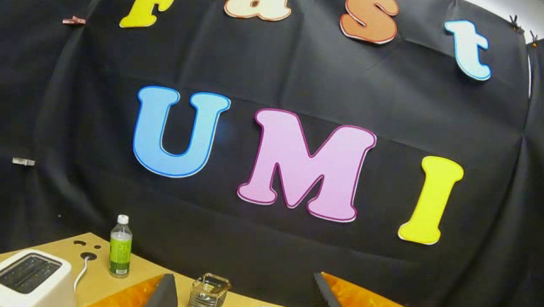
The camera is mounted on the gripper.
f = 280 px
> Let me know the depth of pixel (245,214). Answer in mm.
766 millimeters.
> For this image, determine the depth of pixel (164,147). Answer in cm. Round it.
82 centimeters.
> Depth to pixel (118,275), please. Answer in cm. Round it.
60 centimeters.
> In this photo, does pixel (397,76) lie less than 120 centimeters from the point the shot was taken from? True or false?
True.
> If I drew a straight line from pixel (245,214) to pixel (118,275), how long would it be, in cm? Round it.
42 centimeters.
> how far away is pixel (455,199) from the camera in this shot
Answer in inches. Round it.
28 inches.
